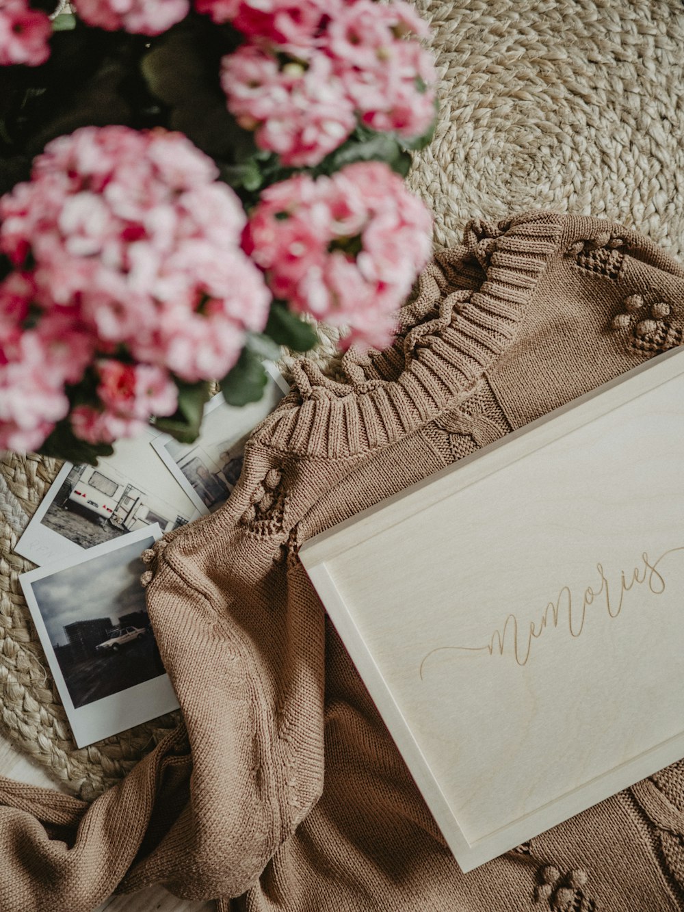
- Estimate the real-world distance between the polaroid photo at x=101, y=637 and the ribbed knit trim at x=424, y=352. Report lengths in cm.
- 26.5 cm.
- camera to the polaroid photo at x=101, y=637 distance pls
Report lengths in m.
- 0.507 m.
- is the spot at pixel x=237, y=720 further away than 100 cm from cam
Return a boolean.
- False
